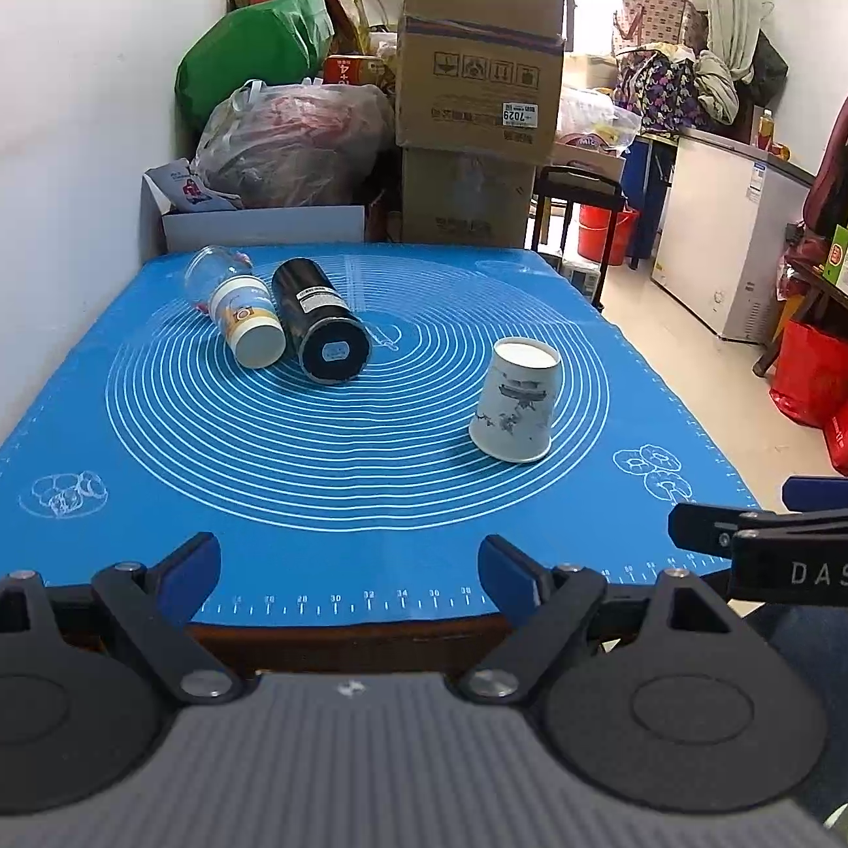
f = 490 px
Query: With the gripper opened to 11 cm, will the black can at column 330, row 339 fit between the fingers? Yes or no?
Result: Yes.
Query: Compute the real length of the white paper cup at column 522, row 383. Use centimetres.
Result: I'd guess 9.6 cm.
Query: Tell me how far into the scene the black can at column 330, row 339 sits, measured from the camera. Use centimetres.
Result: Depth: 43.1 cm.
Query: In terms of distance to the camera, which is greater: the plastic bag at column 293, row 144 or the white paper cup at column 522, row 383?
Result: The plastic bag is the farther one.
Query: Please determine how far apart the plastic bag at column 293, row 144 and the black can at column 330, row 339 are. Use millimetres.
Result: Best guess: 549 mm.
